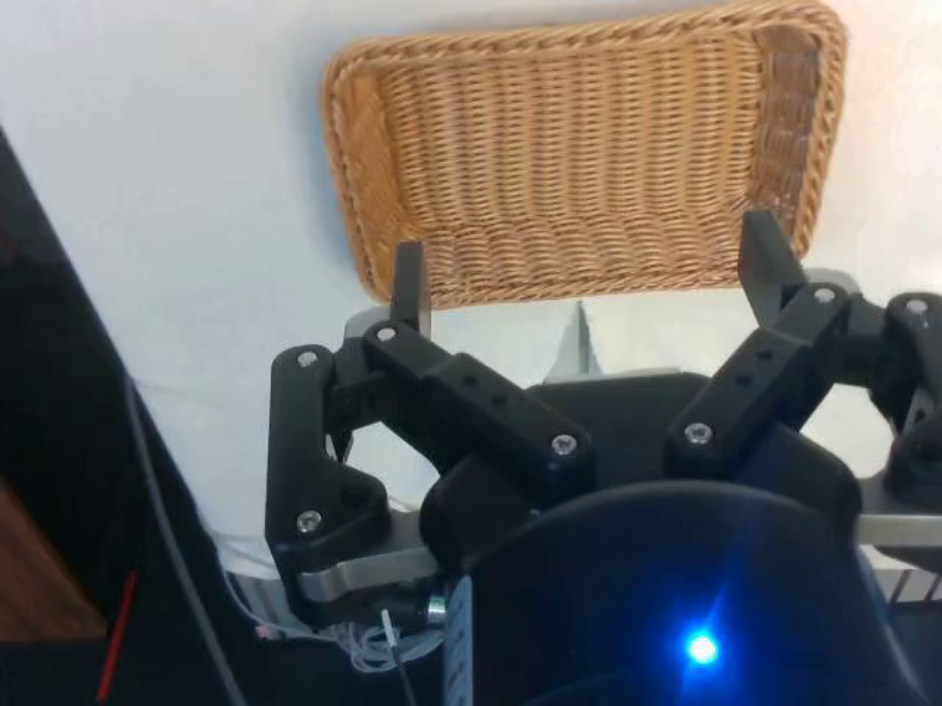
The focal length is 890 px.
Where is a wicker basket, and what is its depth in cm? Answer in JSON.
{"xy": [574, 161], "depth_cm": 59.6}
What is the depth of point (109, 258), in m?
0.666
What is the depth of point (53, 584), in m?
1.041
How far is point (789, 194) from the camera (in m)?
0.574
